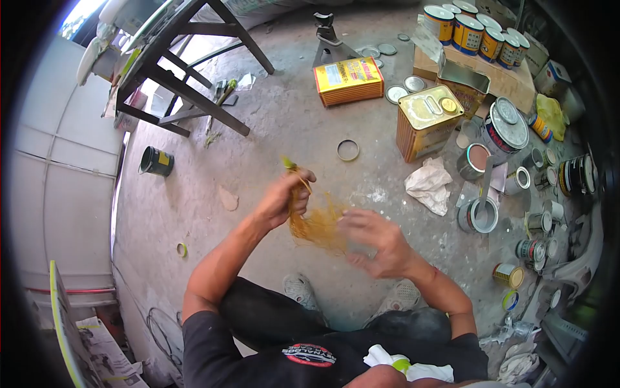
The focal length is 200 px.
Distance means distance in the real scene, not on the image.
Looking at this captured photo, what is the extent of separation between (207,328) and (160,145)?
1597 millimetres

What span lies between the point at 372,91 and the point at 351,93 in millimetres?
87

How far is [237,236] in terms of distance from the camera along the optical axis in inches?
12.84

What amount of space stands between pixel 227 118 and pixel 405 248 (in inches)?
30.38

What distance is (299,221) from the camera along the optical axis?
1.229ft

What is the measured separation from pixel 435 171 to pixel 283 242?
0.597 meters

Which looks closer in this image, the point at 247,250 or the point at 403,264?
the point at 403,264

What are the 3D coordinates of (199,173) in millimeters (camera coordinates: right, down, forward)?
(-638, -138, 965)

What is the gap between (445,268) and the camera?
527mm

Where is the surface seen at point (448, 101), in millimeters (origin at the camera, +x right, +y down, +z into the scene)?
(346, -250, 382)

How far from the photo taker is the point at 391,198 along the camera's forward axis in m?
0.642

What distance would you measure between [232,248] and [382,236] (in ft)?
0.829

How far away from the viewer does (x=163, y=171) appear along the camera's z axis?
1.026 metres

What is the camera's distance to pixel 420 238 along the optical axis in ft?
1.909

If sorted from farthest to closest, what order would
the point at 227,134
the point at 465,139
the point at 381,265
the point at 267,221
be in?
the point at 227,134, the point at 465,139, the point at 267,221, the point at 381,265

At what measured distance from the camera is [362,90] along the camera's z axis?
2.155 feet

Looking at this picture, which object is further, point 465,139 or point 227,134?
point 227,134

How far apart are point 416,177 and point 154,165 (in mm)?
1410

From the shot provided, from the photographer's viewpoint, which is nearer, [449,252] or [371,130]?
[449,252]

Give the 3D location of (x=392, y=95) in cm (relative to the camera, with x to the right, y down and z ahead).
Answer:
(31.8, -42.1, 68.8)

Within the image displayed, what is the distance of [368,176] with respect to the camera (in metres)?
0.681

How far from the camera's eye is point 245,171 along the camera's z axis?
85.6 cm

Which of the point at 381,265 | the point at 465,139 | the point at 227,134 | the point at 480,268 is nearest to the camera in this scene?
the point at 381,265
